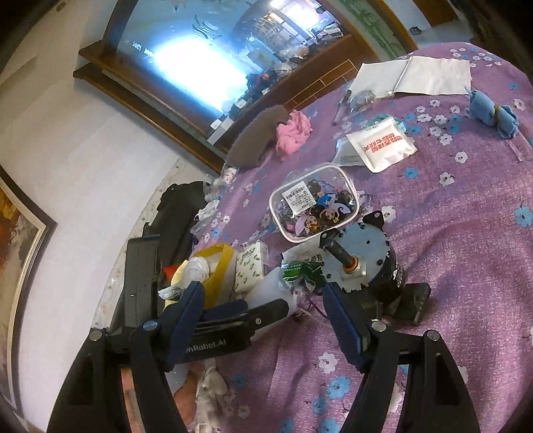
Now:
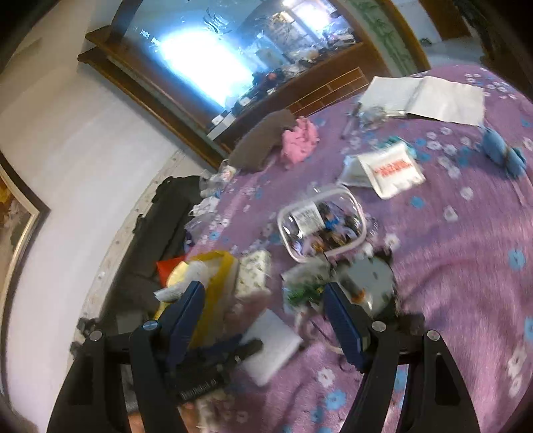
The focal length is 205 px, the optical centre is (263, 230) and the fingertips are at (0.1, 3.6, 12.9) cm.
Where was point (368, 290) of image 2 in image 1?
[362, 259]
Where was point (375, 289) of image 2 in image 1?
[369, 257]
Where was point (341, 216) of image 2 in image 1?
[332, 193]
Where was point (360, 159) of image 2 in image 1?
[350, 138]
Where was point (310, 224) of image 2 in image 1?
[301, 203]
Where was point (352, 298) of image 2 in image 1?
[346, 269]
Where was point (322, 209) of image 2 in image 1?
[313, 188]
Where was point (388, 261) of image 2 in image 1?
[381, 227]
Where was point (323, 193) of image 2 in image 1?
[313, 171]
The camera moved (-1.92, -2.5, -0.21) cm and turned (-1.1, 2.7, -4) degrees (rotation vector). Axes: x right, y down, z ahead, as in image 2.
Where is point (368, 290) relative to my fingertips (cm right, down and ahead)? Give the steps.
Same point in image 1: (362, 259)
Lens distortion: too large to triangulate
Depth by eye ≈ 13.8 cm
Right of the camera ≈ 8.1 cm
Down from the camera ≈ 4.7 cm
Offset = (right, down, depth) - fingertips = (8.1, 4.7, 13.8) - (0.1, 3.6, 12.9) = (8.0, 1.1, 0.9) cm
If I closed now, would that point be between the fingertips? no
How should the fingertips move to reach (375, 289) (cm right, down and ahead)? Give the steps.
Same point in image 1: (369, 257)
Lens distortion: too large to triangulate
Depth by eye ≈ 13.5 cm
Right of the camera ≈ 8.6 cm
Down from the camera ≈ 4.5 cm
Offset = (right, down, depth) - fingertips = (8.6, 4.5, 13.5) - (0.1, 3.6, 12.9) = (8.5, 0.9, 0.6) cm
If I closed now, would that point be between the fingertips? no
